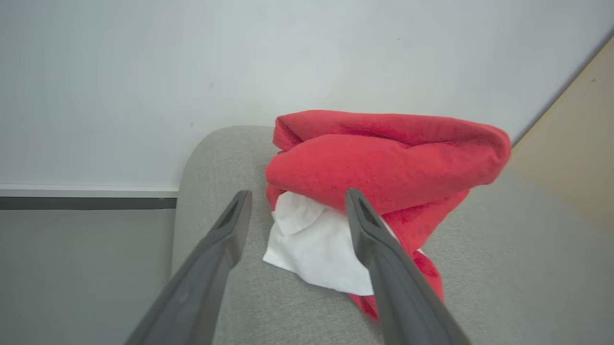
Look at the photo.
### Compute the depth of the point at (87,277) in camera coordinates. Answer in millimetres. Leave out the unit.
387

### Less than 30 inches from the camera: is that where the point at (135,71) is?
yes

